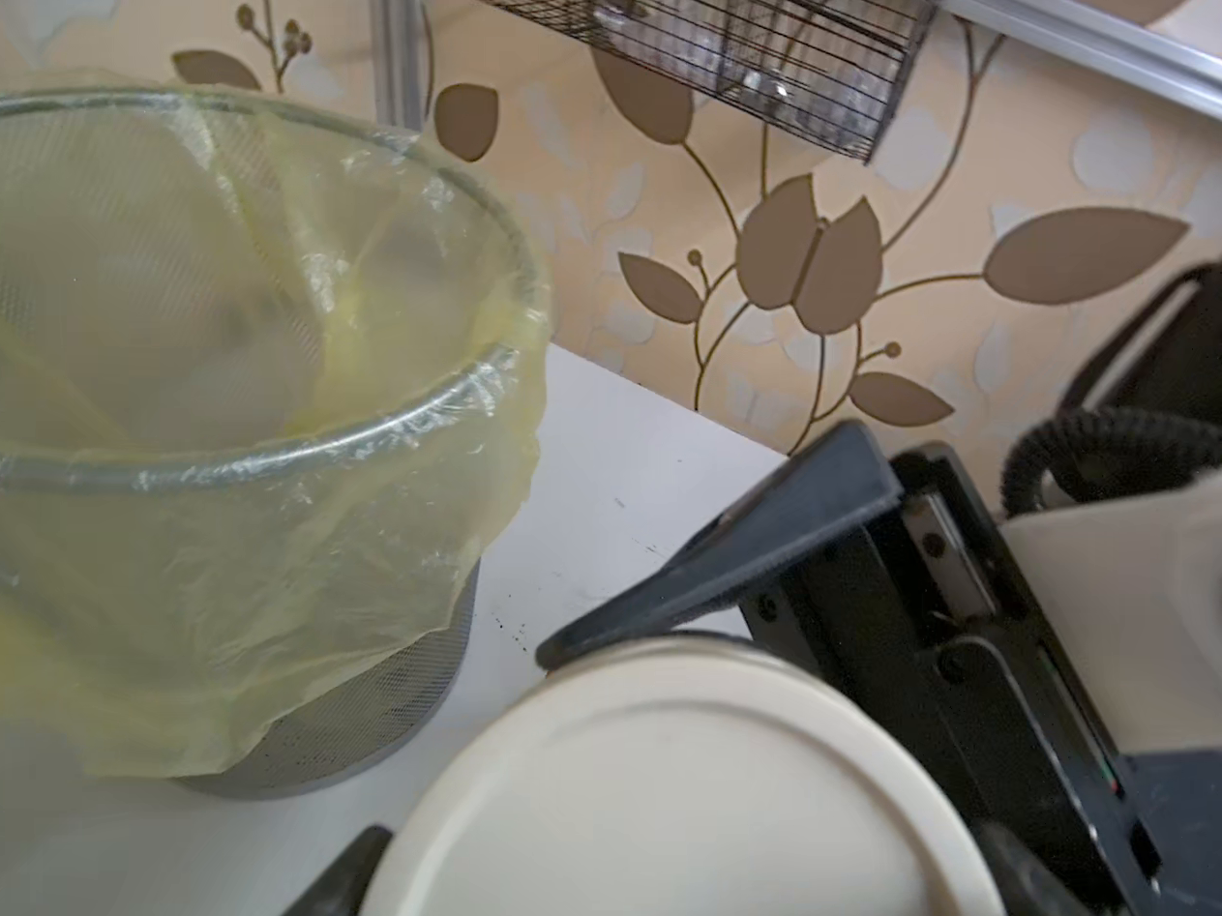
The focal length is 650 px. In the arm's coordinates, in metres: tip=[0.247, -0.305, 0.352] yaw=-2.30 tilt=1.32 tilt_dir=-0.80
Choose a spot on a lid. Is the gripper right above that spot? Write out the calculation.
Lid: at (682, 877)
Spot straight below the gripper: (685, 860)
Gap right in the picture ≈ -0.005 m
Gap up in the picture ≈ -0.007 m
Picture right, in the arm's axes = (cos(yaw), sin(yaw)) = (cos(-2.30), sin(-2.30)) = (-0.666, -0.746)
Picture up, in the arm's axes = (-sin(yaw), cos(yaw)) = (0.746, -0.666)
Move = gap right × picture right + gap up × picture up = -0.005 × (-0.666, -0.746) + (-0.007) × (0.746, -0.666) = (-0.002, 0.008) m
New position = tip + move = (0.247, -0.305) + (-0.002, 0.008) = (0.245, -0.297) m
Distance to move = √((-0.002)² + 0.008²) = 0.008 m
Lined up (within 0.02 m)? 0.008 < 0.02, so yes
